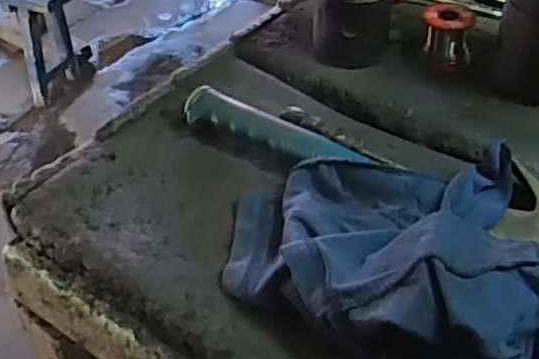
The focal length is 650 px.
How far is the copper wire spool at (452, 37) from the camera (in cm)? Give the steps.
Edge pixels: (448, 2), (448, 72)
Actual size ≈ 7.2 cm
Size in the image = 72 - 2 = 70 px
Distance from the camera = focal length * actual size / size in the image = 650 * 7.2 / 70 = 66.9 cm
